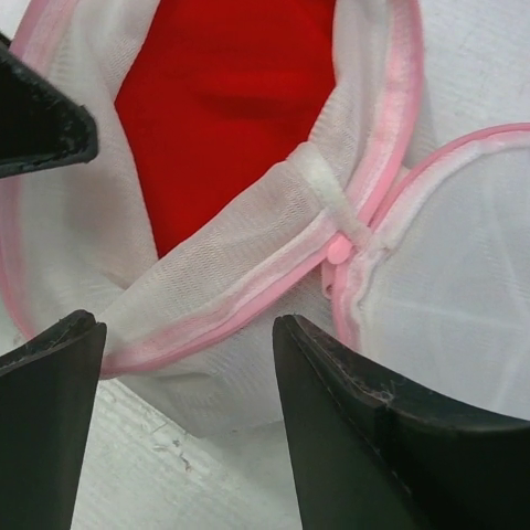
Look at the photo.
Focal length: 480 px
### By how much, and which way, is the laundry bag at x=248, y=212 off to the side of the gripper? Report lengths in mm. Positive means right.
22

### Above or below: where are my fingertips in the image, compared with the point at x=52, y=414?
above

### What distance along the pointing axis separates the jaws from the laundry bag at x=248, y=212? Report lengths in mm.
43

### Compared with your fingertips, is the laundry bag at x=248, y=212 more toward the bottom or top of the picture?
top

